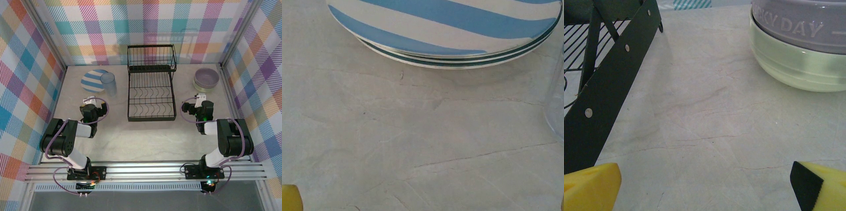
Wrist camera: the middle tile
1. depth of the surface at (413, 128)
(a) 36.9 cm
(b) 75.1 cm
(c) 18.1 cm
c
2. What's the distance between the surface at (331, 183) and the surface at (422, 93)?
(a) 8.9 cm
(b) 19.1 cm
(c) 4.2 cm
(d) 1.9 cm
a
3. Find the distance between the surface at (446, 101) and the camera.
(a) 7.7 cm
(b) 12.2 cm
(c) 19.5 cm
c
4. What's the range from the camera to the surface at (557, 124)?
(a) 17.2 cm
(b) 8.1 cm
a
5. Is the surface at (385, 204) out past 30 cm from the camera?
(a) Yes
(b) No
b
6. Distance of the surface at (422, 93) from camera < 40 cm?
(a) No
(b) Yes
b
